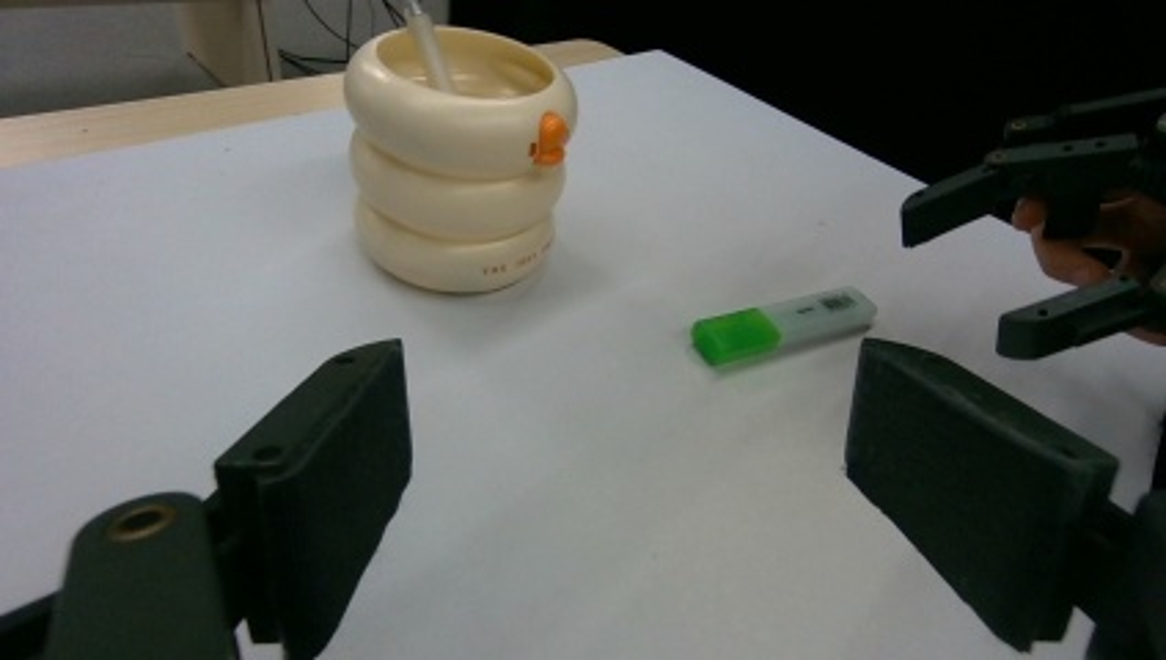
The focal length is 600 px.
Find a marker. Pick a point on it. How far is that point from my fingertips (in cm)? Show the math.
Where the fingertips would meet: pixel (633, 369), depth: about 11.4 cm
Marker: pixel (782, 323), depth: about 30.8 cm
Ahead = object depth - fingertip depth = 30.8 - 11.4 = 19.4 cm
Right of the fingertips: about 9.3 cm
Down from the fingertips: about -1.1 cm
Total distance = sqrt(ahead^2 + right^2 + down^2) = sqrt(19.4^2 + 9.3^2 + (-1.1)^2) = 21.5 cm
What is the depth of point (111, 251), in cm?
27.4
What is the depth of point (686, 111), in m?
0.527
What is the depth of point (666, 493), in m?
0.238
